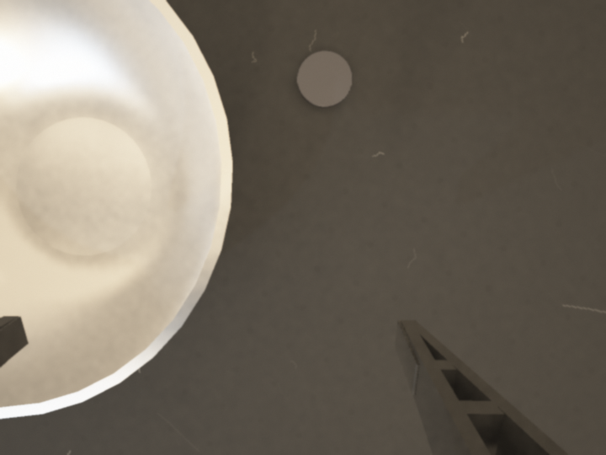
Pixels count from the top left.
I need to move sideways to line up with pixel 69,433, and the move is 0.073 m left.
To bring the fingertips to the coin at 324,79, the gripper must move 0.033 m right, 0.069 m up and 0.068 m forward.
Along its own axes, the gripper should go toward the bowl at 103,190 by 0.055 m left and 0.027 m up.
